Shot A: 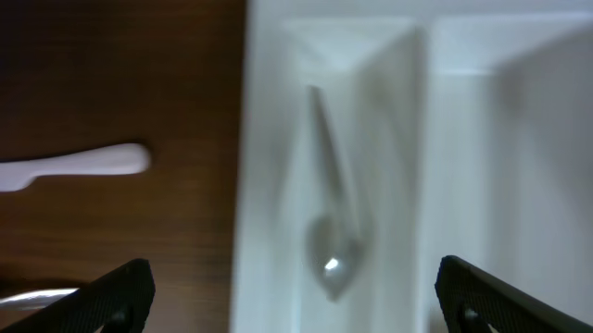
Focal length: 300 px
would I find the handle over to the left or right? Left.
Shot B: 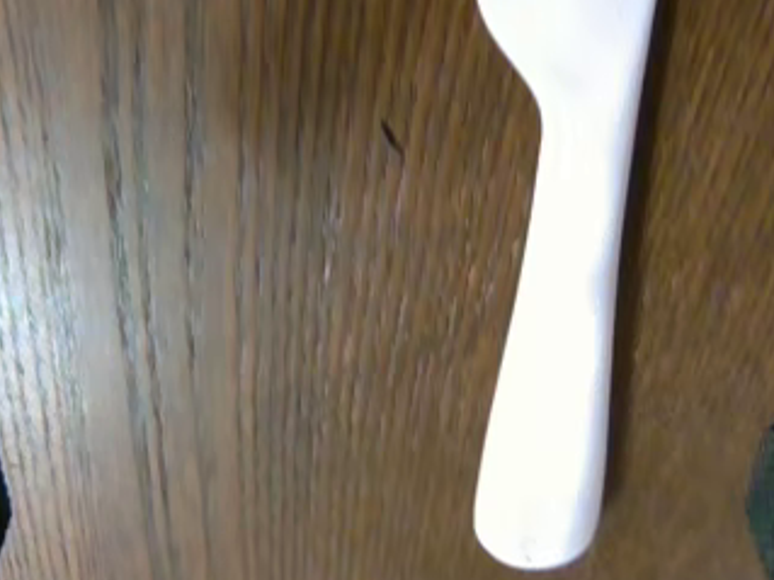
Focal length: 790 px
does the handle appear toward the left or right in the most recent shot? Right.
